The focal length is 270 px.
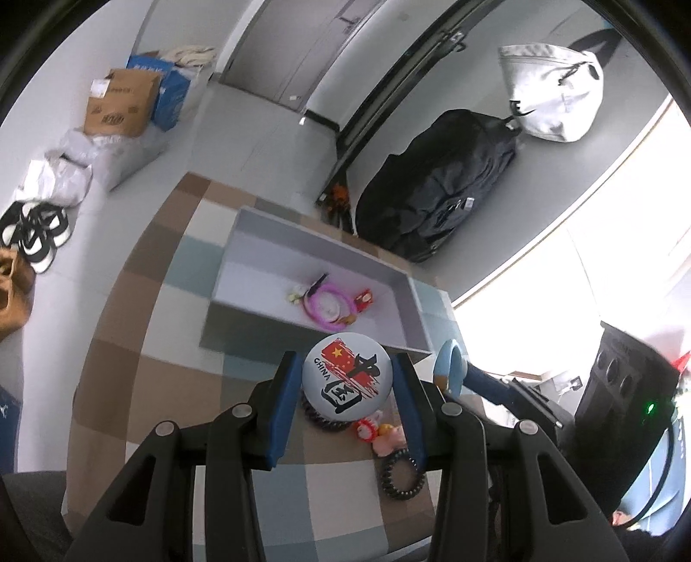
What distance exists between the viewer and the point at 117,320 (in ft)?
0.457

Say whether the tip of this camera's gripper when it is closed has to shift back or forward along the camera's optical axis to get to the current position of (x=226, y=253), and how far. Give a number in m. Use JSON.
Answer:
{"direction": "forward", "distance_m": 0.030}

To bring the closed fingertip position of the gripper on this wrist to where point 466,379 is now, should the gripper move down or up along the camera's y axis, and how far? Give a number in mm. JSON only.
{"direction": "down", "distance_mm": 30}

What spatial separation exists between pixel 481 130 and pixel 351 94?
2021 millimetres

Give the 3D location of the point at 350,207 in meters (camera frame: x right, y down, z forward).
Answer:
(0.025, -0.406, 1.194)

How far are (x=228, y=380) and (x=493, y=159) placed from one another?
0.565m

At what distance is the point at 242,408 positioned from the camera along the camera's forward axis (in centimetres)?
7.7

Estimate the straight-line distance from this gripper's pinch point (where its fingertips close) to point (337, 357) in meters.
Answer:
0.021

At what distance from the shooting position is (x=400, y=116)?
105.8cm

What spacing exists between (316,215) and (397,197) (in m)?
0.646

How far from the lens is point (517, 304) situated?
0.572 metres

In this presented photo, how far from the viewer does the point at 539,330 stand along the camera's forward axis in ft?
2.378

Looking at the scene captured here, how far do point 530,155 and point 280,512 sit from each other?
0.708 metres

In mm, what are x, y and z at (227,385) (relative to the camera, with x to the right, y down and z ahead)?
(-84, 64, 170)

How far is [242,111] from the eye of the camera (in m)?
1.429

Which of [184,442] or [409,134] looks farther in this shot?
[409,134]

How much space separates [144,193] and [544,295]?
1.267 m

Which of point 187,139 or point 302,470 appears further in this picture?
point 187,139

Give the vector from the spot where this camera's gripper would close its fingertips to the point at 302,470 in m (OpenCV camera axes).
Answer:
(-0.030, 0.091, 0.030)

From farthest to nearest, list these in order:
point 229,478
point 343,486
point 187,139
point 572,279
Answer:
point 187,139 > point 572,279 > point 343,486 > point 229,478

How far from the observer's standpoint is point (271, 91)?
1755mm

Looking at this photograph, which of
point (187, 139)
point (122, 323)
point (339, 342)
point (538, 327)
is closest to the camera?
point (339, 342)

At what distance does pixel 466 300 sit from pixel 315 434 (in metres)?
0.471

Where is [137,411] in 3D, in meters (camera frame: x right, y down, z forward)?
(-0.132, 0.074, 0.118)

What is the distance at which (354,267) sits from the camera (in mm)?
261

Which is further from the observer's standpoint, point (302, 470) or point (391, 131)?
point (391, 131)

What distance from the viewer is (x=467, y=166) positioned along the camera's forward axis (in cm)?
43.7
